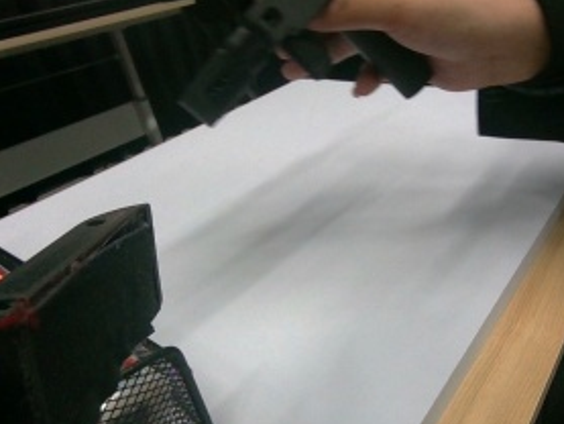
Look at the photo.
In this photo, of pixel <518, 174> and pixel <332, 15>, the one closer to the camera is pixel <332, 15>.
